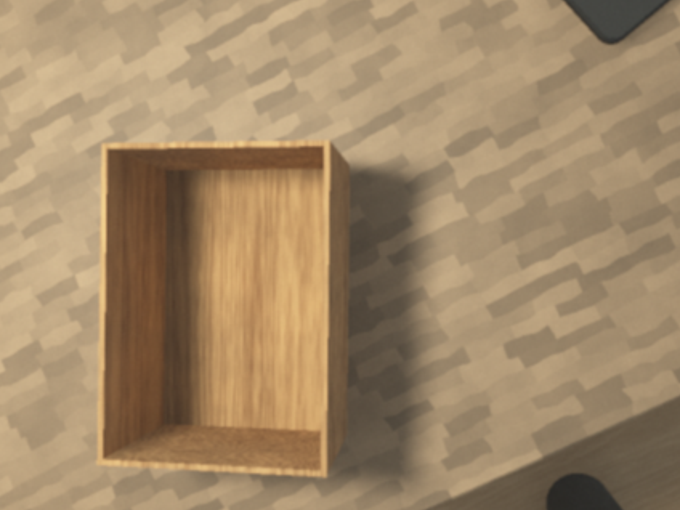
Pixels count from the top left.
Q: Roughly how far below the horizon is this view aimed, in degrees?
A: 83
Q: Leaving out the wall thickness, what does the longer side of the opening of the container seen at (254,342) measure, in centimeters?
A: 16.3
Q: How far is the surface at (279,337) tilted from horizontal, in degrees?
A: 0
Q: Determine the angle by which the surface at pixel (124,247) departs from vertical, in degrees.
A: 0
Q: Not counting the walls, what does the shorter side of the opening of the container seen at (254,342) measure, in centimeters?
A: 11.5
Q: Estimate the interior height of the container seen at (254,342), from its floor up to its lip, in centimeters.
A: 9.0
